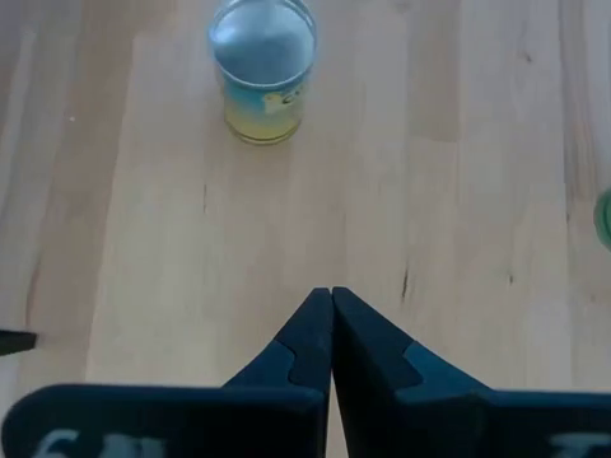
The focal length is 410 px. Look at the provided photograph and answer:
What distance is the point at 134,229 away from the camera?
12.57 inches

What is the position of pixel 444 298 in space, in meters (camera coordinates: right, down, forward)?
(0.111, 0.056, 0.334)

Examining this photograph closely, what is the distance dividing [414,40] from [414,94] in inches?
2.08

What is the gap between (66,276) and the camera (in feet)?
1.011

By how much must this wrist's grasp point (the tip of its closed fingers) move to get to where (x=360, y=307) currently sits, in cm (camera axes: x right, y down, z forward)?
(0.7, -0.3, -1.7)

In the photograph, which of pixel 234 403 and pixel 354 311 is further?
pixel 354 311

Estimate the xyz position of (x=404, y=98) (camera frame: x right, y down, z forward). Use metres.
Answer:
(0.085, -0.113, 0.360)

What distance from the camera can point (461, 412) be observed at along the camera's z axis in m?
0.041

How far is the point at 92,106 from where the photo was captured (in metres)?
0.333

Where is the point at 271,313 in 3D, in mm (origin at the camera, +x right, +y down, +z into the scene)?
(-26, 66, 319)

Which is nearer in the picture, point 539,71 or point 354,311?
point 354,311

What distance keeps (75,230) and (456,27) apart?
0.371 meters

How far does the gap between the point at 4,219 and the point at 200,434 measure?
0.357 m

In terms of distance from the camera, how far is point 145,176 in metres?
0.327

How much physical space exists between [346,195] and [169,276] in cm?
15.5

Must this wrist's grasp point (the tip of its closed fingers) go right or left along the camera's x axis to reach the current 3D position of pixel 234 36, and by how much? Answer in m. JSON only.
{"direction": "left", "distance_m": 0.049}

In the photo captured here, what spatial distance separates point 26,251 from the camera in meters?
0.308

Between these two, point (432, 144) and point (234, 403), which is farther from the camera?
point (432, 144)

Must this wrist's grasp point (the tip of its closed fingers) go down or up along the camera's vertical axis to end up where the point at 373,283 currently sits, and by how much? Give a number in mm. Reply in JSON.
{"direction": "down", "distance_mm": 23}

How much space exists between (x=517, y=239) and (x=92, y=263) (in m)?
0.344

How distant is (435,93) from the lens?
1.194ft

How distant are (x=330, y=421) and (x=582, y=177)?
29.6 centimetres

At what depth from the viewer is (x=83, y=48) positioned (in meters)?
0.340

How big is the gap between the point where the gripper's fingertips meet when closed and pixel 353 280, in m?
0.223

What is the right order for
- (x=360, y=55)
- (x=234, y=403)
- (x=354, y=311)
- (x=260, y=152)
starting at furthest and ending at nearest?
(x=360, y=55), (x=260, y=152), (x=354, y=311), (x=234, y=403)

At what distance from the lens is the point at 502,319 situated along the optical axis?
0.336 meters

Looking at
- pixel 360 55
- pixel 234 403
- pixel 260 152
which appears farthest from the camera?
pixel 360 55
